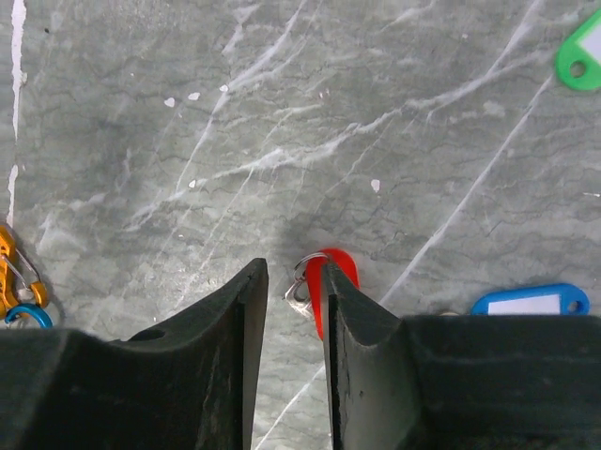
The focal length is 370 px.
If the image is revealed gradually from the bottom up, which of the green key @ (578, 55) or the red tag @ (336, 255) appears first? -> the red tag
Starting above the green key @ (578, 55), does the gripper need to move right in the image to reach the red tag @ (336, 255)? -> no
Which is nearer to bumping into the top border of the picture: the green key @ (578, 55) or the red tag @ (336, 255)? -> the green key
Turning the picture 90 degrees clockwise into portrait, which half would hold the green key @ (578, 55), the bottom or top? -> bottom
After rotating the image 360 degrees, does the blue carabiner @ (25, 308) appear to the left of the red tag @ (336, 255)? -> yes
